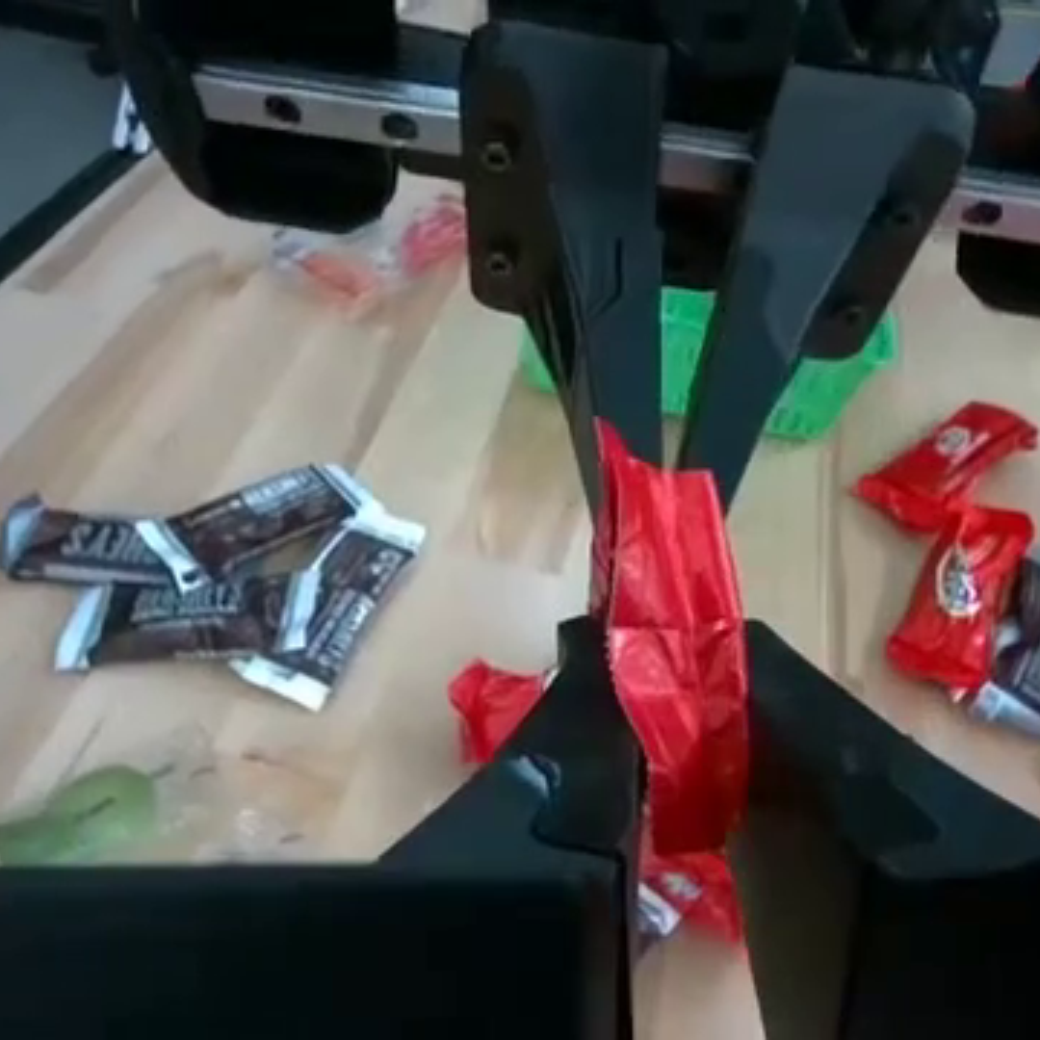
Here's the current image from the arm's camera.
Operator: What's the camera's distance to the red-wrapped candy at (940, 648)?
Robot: 318 millimeters.
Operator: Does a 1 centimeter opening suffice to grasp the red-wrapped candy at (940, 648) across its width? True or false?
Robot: False.
